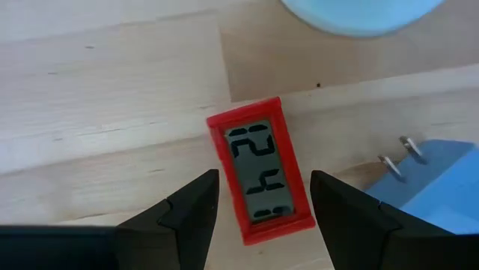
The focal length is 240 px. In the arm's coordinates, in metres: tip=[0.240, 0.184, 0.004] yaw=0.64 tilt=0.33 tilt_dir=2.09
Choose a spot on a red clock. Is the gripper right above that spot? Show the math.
Red clock: at (261, 180)
Where the gripper would land: (262, 177)
Gap right in the picture ≈ -0.001 m
Gap up in the picture ≈ -0.001 m
Picture right, in the arm's axes = (cos(yaw), sin(yaw)) = (cos(0.64), sin(0.64)) = (0.802, 0.597)
Picture up, in the arm's axes = (-sin(yaw), cos(yaw)) = (-0.597, 0.802)
Move = gap right × picture right + gap up × picture up = -0.001 × (0.802, 0.597) + (-0.001) × (-0.597, 0.802) = (0.000, -0.001) m
Target = tip + move = (0.240, 0.184) + (0.000, -0.001) = (0.240, 0.183) m
Length of the move = √(0.000² + (-0.001)²) = 0.001 m
Lined up (within 0.02 m)? 0.001 < 0.02, so yes
